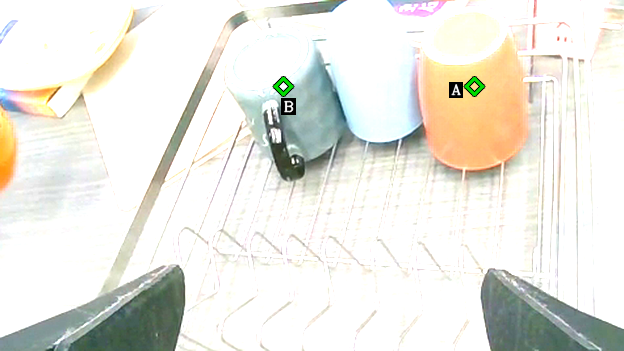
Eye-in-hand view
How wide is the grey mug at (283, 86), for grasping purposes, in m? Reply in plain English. 0.082 metres wide.
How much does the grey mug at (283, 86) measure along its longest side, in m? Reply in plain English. 0.117 metres end to end.
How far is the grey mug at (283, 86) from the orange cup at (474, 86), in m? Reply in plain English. They're about 0.148 metres apart.
